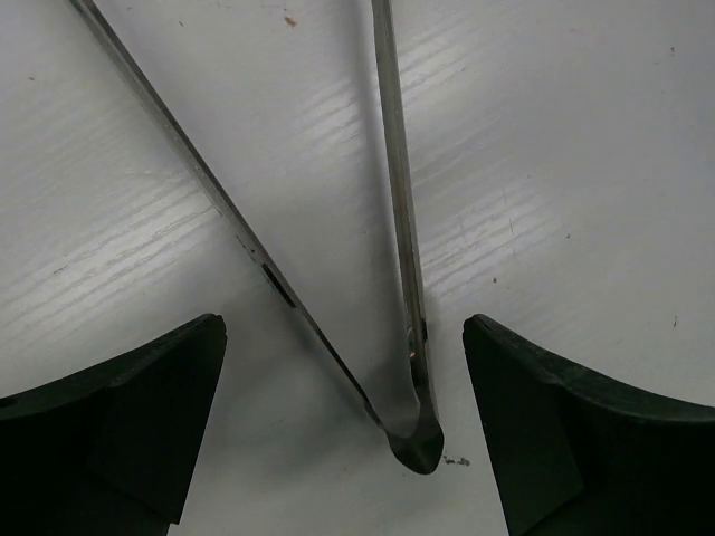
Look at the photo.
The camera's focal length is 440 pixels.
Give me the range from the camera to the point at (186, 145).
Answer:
Somewhere near 143 millimetres.
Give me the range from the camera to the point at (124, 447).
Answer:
Somewhere near 88 millimetres.
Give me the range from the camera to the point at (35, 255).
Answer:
Somewhere near 139 millimetres.
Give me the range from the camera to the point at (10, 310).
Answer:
Somewhere near 140 millimetres.
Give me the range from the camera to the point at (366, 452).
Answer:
Somewhere near 168 millimetres.
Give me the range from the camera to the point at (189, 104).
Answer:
Somewhere near 142 millimetres.
